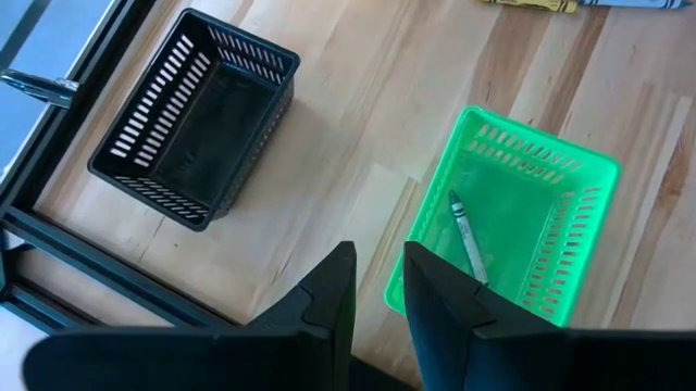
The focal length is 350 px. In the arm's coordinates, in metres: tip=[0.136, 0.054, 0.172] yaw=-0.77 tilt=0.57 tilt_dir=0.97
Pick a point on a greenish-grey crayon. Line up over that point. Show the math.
Greenish-grey crayon: at (468, 239)
Where the gripper would land: (387, 267)
Gap right in the picture: about 0.065 m
Gap up in the picture: about 0.022 m
Picture right, in the arm's axes = (cos(yaw), sin(yaw)) = (cos(-0.77), sin(-0.77)) = (0.718, -0.696)
Picture up, in the arm's axes = (-sin(yaw), cos(yaw)) = (0.696, 0.718)
Move = gap right * picture right + gap up * picture up = 0.065 * (0.718, -0.696) + 0.022 * (0.696, 0.718) = (0.062, -0.029) m
Target = tip + move = (0.136, 0.054) + (0.062, -0.029) = (0.198, 0.025) m
Distance to move = sqrt(0.062^2 + (-0.029)^2) = 0.068 m
Lined up before the move (within 0.02 m)? 0.068 >= 0.02, so no
